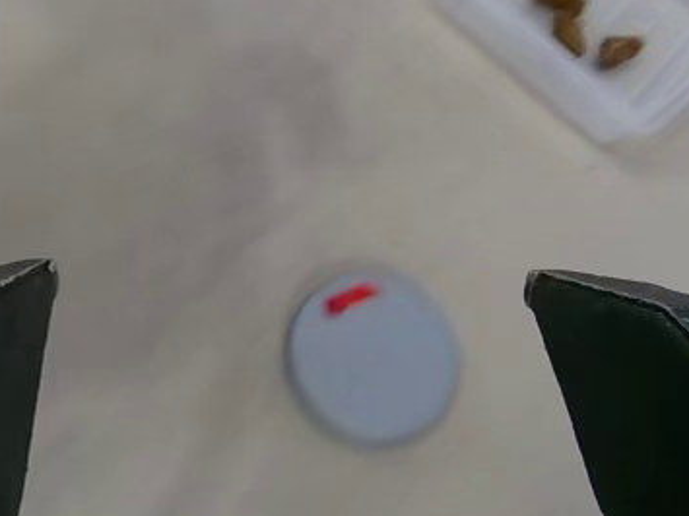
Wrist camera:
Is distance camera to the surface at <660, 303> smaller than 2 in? No
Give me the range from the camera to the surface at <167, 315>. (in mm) Roughly 226 mm from the viewpoint.
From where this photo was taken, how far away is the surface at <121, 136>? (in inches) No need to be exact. 10 in or so.
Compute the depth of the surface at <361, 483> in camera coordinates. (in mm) It's roughly 221 mm from the lens.
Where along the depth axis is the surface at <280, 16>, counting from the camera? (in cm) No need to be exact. Looks like 28 cm.
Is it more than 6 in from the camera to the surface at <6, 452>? No
